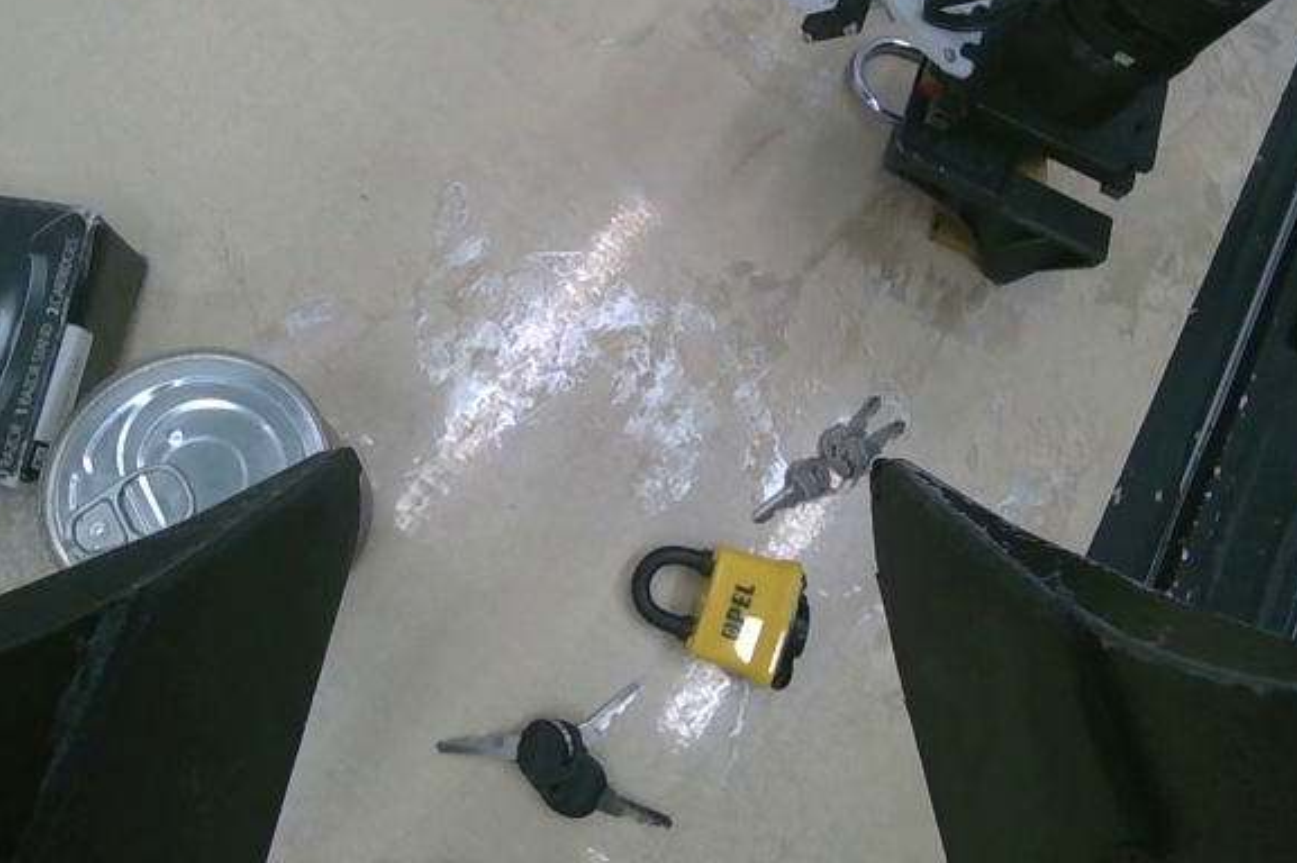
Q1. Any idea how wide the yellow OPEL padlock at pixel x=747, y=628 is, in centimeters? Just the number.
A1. 4.3

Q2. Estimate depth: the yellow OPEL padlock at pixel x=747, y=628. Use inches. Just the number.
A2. 13.2

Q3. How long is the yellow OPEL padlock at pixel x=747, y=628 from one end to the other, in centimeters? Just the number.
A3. 7.2

